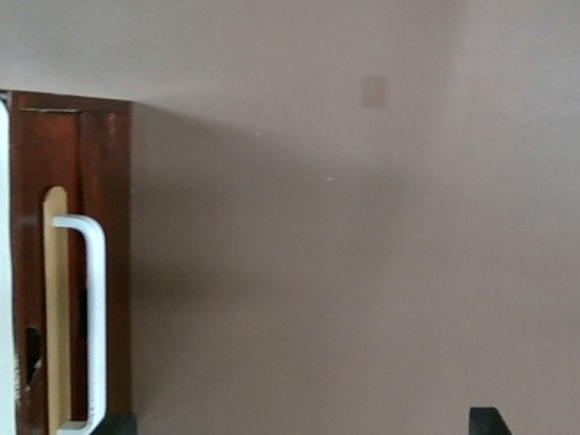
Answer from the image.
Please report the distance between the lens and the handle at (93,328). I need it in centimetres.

It's roughly 42.6 cm from the lens.

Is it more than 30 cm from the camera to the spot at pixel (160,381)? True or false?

True.

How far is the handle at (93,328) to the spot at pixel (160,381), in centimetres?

The distance is about 20.4 cm.

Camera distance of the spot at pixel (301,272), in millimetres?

The camera is 573 mm from the spot at pixel (301,272).

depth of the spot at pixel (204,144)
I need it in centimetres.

It's about 55.5 cm away.

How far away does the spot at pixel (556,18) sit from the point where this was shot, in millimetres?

It's about 506 mm away.

